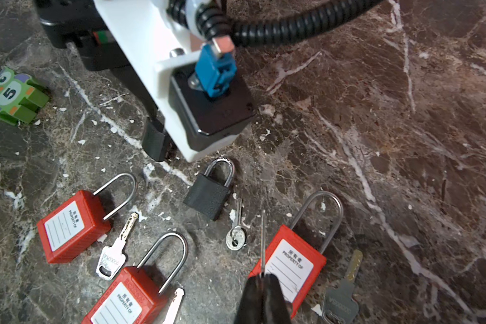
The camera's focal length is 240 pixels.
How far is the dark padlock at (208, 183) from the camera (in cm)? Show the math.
Real size: about 3.1 cm
Endpoints: (197, 177), (228, 193)
Apparent size = sqrt((228 - 197)^2 + (193 - 177)^2) = 35 px
Depth = focal length * real size / apparent size = 240 * 3.1 / 35 = 21.3 cm
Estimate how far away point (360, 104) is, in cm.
23.0
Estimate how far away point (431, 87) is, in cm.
22.6
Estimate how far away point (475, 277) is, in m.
0.17
